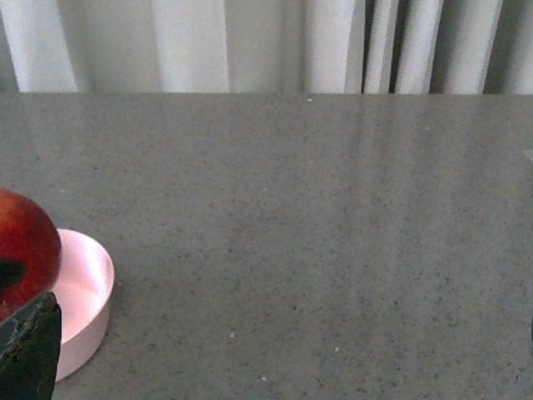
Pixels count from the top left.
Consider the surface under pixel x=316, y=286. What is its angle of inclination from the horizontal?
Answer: 0°
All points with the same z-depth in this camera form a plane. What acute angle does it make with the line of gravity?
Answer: 36°
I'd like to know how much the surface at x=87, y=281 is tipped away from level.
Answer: 64°
